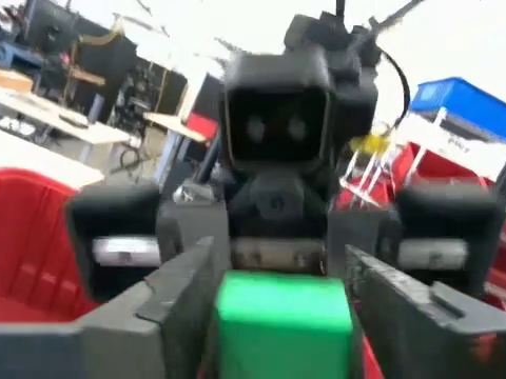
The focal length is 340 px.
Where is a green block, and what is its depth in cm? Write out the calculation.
Pixel: (284, 315)
Edges: (218, 325), (351, 325)
Span in the image = 351 - 218 = 133 px
Physical span: about 3.0 cm
Depth = focal length * physical span / span in the image = 340 * 3.0 / 133 = 7.7 cm
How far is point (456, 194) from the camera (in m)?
0.147
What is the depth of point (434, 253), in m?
0.148
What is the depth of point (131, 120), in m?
4.623
